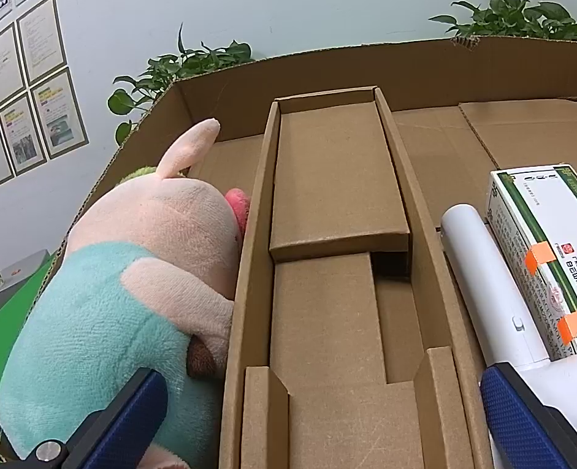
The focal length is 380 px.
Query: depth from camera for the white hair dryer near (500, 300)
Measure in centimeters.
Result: 12.9 centimeters.
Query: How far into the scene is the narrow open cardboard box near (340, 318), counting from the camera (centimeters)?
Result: Roughly 13.7 centimeters.
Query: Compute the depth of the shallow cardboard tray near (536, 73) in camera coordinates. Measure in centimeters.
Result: The shallow cardboard tray near (536, 73) sits about 29.2 centimeters away.
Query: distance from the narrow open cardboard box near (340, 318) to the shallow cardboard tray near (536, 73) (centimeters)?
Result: I'd say 33.2 centimeters.
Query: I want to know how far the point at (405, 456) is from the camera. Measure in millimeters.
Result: Looks like 95 millimeters.
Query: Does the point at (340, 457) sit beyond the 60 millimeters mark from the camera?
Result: yes
